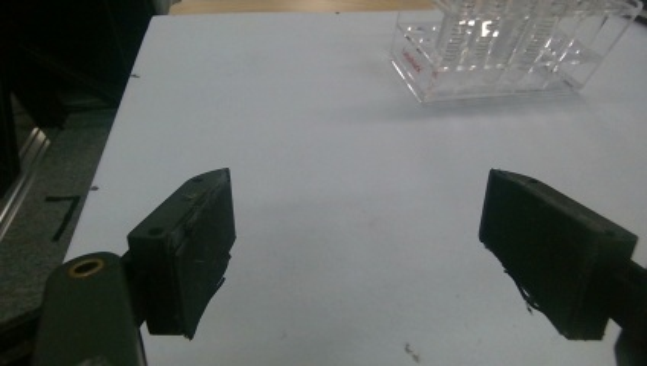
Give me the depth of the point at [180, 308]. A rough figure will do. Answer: 0.07 m
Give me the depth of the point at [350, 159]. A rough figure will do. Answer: 0.22 m
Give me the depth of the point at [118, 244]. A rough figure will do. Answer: 0.16 m
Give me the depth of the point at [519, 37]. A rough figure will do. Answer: 0.24 m
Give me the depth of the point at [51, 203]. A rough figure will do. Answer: 1.00 m
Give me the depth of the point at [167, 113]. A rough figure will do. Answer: 0.24 m
